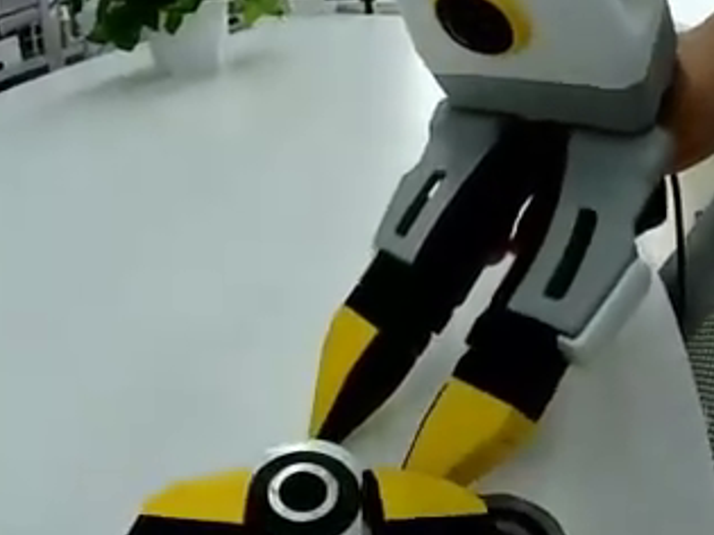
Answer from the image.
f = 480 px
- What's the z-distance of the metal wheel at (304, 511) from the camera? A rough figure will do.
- Around 0.12 m.
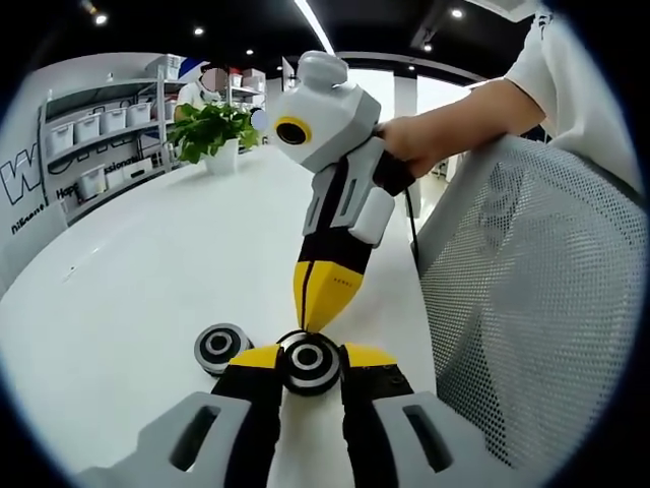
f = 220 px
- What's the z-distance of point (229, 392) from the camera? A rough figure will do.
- Around 0.06 m.
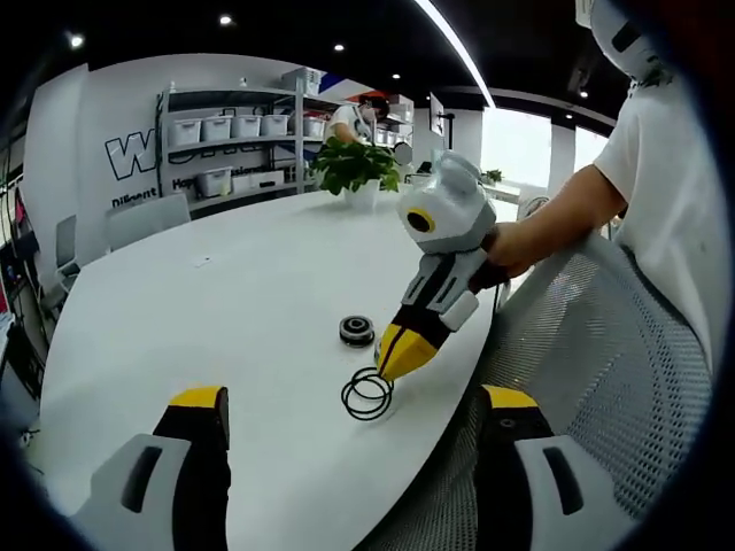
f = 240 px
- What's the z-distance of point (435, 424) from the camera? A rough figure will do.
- Around 0.19 m.
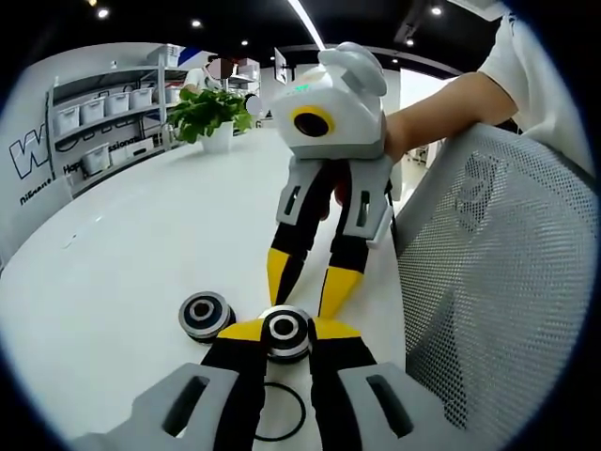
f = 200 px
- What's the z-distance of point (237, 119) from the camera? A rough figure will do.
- Around 0.65 m.
